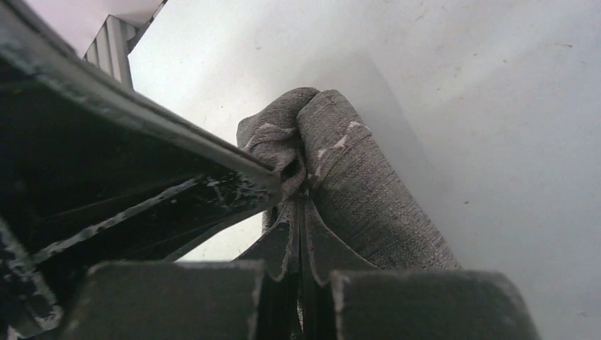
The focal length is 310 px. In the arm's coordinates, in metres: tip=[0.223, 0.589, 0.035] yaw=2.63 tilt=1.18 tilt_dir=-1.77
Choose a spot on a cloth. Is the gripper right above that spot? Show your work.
Cloth: at (307, 134)
Spot straight below the gripper: (299, 204)
Gap right in the picture ≈ 0.016 m
Gap up in the picture ≈ 0.029 m
Picture right, in the arm's axes = (cos(yaw), sin(yaw)) = (cos(2.63), sin(2.63)) = (-0.872, 0.490)
Picture up, in the arm's axes = (-sin(yaw), cos(yaw)) = (-0.490, -0.872)
Move = gap right × picture right + gap up × picture up = 0.016 × (-0.872, 0.490) + 0.029 × (-0.490, -0.872) = (-0.028, -0.017) m
Goal = tip + move = (0.223, 0.589) + (-0.028, -0.017) = (0.195, 0.572) m
Length of the move = √((-0.028)² + (-0.017)²) = 0.033 m
Lined up (within 0.02 m)? 0.033 ≥ 0.02, so no
